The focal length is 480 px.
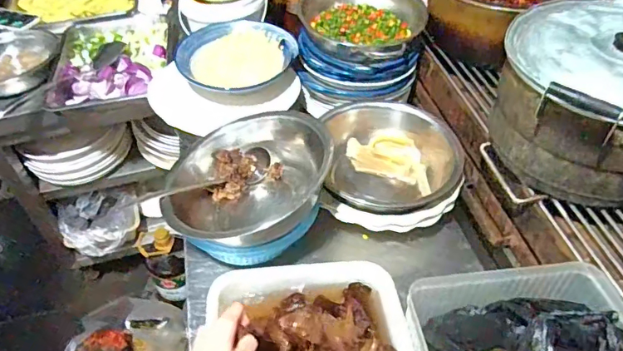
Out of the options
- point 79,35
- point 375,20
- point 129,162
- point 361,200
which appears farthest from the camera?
point 129,162

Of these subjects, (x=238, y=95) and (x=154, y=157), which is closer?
(x=238, y=95)

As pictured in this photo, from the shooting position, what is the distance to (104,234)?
1.453 m

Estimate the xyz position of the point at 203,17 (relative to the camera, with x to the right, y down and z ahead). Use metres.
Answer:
(-0.252, -0.366, 1.097)

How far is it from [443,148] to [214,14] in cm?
59.8

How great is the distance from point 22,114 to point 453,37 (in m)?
0.963

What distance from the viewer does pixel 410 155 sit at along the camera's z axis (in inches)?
37.20

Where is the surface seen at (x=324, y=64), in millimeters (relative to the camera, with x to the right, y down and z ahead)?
(24, -222, 968)

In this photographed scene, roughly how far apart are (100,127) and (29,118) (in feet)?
0.667

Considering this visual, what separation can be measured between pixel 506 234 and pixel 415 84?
407mm

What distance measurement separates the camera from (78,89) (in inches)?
44.70

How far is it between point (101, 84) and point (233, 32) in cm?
36.5

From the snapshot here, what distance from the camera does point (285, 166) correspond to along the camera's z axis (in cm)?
86.7

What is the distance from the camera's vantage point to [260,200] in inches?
32.46

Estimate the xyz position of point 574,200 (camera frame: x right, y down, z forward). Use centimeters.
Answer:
(37.0, 3.6, 71.0)

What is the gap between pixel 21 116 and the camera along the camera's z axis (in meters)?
1.084

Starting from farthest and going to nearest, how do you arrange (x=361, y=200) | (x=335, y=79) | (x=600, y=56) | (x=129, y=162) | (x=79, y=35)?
1. (x=129, y=162)
2. (x=79, y=35)
3. (x=335, y=79)
4. (x=361, y=200)
5. (x=600, y=56)

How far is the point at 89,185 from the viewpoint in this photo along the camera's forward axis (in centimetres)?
144.0

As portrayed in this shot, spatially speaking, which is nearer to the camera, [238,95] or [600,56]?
[600,56]

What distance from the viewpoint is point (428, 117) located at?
0.897m

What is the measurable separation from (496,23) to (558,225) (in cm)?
38.3

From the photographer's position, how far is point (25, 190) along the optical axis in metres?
1.352

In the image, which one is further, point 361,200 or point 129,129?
point 129,129
